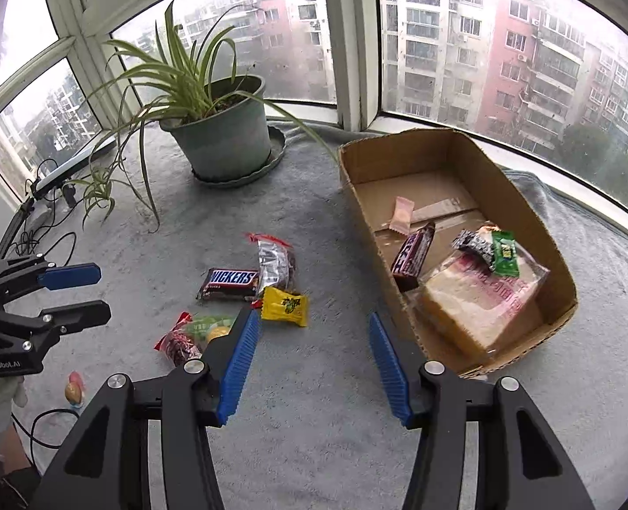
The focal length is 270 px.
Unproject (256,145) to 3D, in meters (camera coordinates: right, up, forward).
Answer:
(-0.077, 0.148, 0.338)

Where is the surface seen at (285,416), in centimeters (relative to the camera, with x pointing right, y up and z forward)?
(-2.4, -13.7, 19.9)

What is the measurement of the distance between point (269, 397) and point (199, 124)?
0.291 m

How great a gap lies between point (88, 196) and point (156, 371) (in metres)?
0.333

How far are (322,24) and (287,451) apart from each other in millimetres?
517

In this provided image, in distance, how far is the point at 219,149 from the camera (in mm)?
306

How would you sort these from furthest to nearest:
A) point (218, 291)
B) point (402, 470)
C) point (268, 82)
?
point (268, 82)
point (218, 291)
point (402, 470)

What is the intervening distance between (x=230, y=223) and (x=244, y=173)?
3.10 inches

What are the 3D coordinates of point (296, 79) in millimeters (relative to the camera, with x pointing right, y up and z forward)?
(-30, 303, 397)

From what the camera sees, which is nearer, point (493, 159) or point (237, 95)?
point (237, 95)

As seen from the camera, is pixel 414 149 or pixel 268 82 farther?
pixel 268 82

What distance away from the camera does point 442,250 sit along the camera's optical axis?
0.262 meters

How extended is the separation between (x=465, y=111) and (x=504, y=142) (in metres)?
0.080

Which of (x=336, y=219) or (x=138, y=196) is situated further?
(x=138, y=196)

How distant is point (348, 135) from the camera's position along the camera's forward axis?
1.226 feet

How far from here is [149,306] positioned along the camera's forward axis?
27.0 cm

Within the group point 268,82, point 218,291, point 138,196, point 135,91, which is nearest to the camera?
point 218,291

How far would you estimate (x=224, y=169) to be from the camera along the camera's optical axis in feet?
1.100

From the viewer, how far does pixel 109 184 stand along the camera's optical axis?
1.173 ft

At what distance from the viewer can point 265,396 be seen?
0.210m

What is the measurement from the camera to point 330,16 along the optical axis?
9.43 inches

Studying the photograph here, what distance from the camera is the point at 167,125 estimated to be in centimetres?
27.4

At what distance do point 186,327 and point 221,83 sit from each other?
0.353 meters
